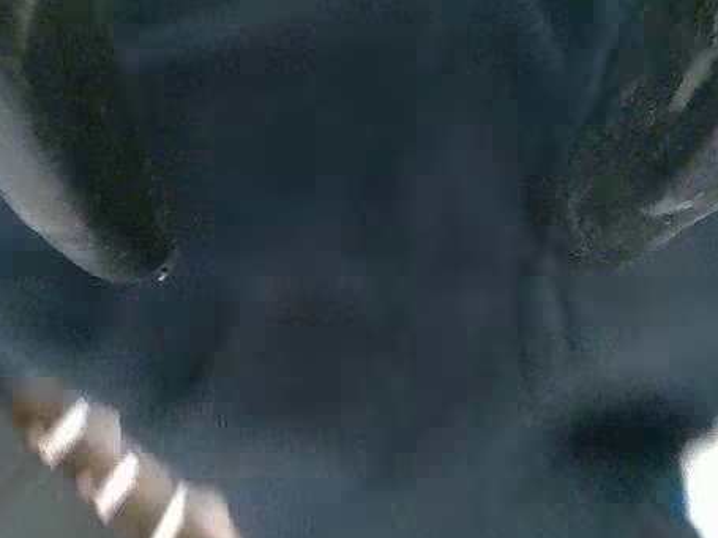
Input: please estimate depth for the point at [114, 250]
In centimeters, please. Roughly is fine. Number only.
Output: 8
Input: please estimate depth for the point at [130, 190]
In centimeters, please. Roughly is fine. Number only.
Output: 8
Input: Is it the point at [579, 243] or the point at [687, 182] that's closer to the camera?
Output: point at [687, 182]
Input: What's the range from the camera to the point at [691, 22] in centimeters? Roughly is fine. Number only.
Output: 7
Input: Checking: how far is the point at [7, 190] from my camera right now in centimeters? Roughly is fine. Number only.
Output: 7
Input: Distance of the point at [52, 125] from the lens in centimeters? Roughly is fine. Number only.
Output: 6
